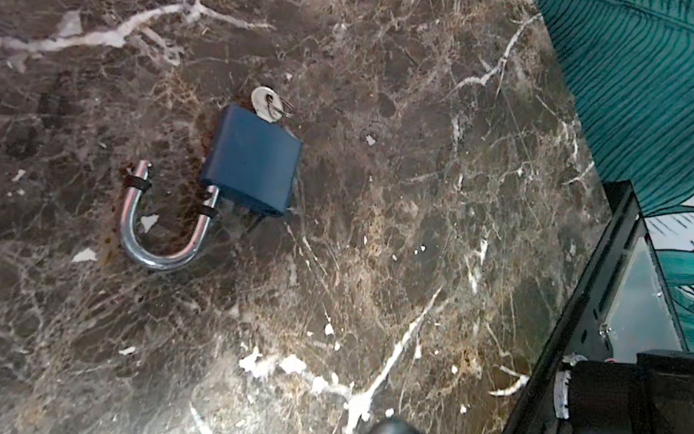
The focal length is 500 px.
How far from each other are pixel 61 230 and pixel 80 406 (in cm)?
6.4

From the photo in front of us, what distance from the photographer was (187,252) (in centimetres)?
22.6

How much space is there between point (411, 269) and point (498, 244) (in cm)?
11.0

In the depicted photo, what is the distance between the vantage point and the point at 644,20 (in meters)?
0.52

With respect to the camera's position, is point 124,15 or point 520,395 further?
point 520,395

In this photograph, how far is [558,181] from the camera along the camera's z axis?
1.606 ft

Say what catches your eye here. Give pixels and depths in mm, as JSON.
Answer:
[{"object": "open padlock", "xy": [252, 166], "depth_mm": 245}]

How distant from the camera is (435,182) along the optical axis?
361mm

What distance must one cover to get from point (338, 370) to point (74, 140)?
0.17m

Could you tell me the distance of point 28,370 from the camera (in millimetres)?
193

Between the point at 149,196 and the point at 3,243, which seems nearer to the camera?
the point at 3,243

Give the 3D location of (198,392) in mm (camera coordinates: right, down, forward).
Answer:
(-66, 73, 233)

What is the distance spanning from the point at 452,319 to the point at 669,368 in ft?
0.51

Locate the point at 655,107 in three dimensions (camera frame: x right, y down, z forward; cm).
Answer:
(36.1, -12.0, 55.5)

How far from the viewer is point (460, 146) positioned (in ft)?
1.27

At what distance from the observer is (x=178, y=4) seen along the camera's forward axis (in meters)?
0.25

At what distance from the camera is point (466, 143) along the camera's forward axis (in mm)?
394

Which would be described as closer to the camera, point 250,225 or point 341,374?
point 250,225
